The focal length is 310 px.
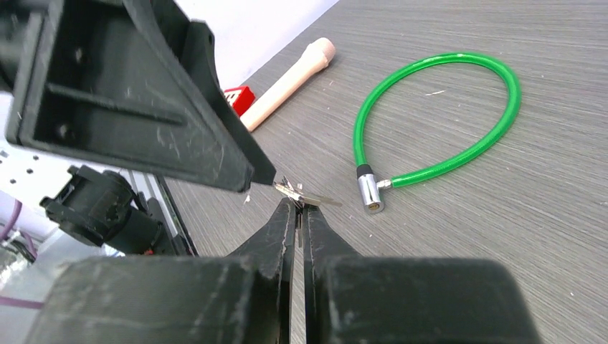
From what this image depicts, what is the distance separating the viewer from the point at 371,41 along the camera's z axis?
55.9 centimetres

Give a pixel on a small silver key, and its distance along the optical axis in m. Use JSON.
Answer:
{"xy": [304, 196], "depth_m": 0.134}

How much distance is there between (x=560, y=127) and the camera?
0.976 feet

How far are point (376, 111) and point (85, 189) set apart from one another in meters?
0.39

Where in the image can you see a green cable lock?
(459, 107)

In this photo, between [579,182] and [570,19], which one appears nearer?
[579,182]

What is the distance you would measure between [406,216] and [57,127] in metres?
0.29

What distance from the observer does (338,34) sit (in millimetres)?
635

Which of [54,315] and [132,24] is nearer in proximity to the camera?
[54,315]

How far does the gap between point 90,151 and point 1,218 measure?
0.72m

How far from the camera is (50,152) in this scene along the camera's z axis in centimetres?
11.3

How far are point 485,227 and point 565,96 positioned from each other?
0.563 ft

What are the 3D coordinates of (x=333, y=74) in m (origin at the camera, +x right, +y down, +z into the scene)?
(0.049, -0.173, 0.546)

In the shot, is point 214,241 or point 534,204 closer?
point 534,204

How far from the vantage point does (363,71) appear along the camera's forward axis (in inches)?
20.08

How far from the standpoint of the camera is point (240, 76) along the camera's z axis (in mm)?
765

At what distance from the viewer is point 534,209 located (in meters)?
0.26

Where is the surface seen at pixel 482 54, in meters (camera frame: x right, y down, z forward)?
(0.235, -0.158, 0.409)

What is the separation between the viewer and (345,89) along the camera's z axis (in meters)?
0.50
